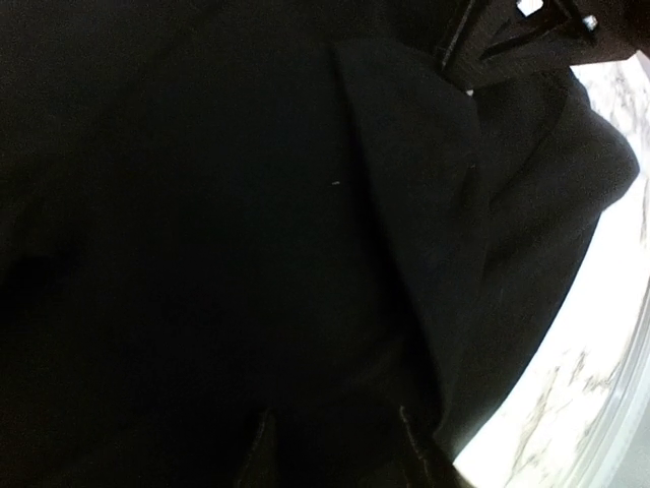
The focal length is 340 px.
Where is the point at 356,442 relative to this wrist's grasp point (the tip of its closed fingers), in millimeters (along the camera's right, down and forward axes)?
(8, 14, 14)

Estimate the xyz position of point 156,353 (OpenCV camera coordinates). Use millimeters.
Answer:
(-50, 29, 86)

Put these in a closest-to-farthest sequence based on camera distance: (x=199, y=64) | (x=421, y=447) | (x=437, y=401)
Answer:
(x=421, y=447), (x=199, y=64), (x=437, y=401)

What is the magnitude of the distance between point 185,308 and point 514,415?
16.2 cm

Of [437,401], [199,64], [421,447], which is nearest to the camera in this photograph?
[421,447]

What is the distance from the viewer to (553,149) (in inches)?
5.84

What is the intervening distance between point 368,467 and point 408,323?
2.20 inches

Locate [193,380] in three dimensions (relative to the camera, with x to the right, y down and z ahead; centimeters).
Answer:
(-4.0, 3.8, 9.0)

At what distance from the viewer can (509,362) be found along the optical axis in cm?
13.3

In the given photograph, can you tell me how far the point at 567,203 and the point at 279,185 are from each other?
0.143 m

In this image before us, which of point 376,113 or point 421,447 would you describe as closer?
point 421,447

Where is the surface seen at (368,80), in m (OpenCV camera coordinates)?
(0.013, -0.061, 0.112)

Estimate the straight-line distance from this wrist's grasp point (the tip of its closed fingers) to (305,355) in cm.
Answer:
2.5

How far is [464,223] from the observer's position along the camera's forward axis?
122mm

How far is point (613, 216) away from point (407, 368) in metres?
0.212

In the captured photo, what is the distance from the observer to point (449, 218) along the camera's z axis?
0.390ft

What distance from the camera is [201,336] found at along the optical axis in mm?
91

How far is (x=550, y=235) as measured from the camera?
14.1cm

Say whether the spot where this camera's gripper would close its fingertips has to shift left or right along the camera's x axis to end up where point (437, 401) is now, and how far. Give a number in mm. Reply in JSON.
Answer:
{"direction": "right", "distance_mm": 39}

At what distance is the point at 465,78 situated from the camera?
0.120m

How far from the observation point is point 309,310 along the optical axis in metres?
0.102

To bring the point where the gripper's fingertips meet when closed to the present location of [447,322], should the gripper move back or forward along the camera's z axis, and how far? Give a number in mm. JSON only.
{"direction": "forward", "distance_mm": 23}

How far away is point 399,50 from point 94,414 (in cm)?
16.7

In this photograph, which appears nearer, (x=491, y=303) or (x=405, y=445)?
(x=405, y=445)

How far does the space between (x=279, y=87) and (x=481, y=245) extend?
0.094m

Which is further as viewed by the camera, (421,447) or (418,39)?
(418,39)

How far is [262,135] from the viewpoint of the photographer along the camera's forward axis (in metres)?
0.100
